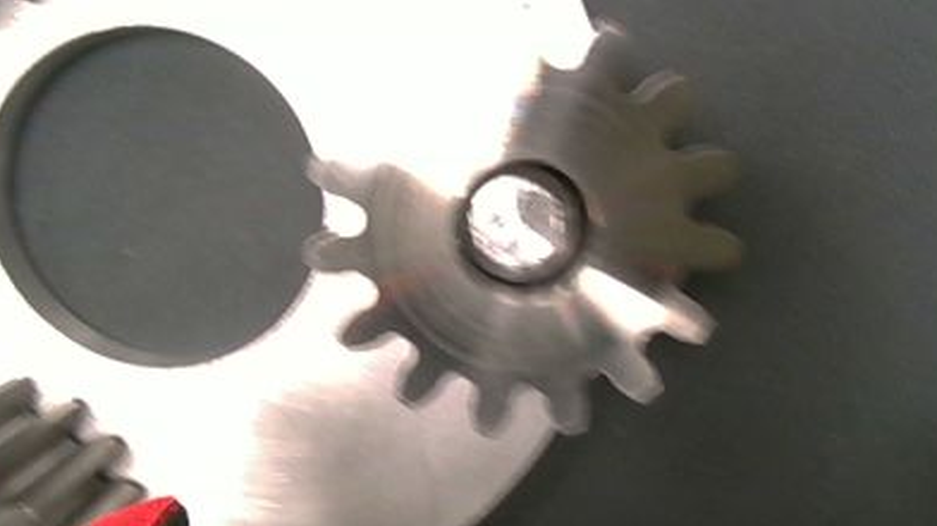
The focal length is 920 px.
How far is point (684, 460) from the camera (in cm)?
15.3
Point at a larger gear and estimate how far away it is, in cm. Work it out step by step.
Pixel: (531, 273)
Edge pixels: (351, 344), (734, 165)
Span in pixels = √((734 − 351)² + (344 − 165)²) = 423 px
Actual span ≈ 5.1 cm
Depth = focal length × actual span / span in pixels = 920 × 5.1 / 423 = 11.1 cm
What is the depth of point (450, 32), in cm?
13.3
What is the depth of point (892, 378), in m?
0.152
